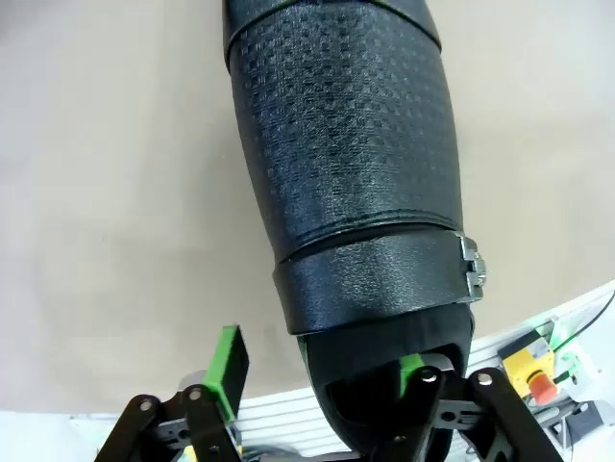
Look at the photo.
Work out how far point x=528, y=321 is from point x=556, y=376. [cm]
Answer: 15.6
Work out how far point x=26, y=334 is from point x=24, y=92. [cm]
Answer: 18.0
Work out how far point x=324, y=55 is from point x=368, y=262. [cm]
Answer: 6.5
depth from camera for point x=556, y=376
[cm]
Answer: 45.7
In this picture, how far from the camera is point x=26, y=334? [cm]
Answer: 19.8
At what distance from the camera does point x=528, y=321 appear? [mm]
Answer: 432
